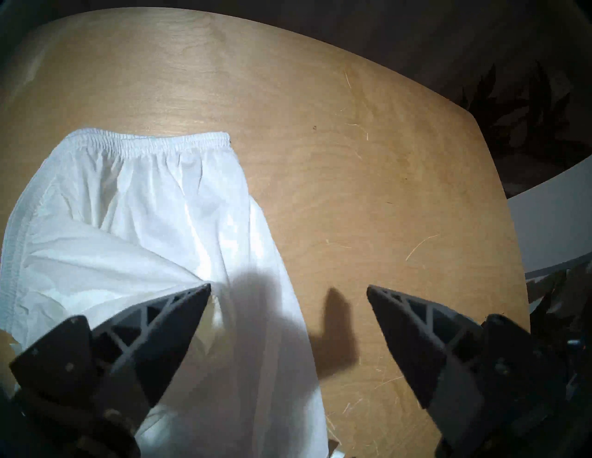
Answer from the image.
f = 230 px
Does the gap between the lens and the spot at (503, 257) exceed 10 cm? -> Yes.
Does the gap between the lens and the spot at (371, 291) exceed 20 cm? -> No.
Does the gap between the lens and the spot at (221, 191) exceed 40 cm? -> No.
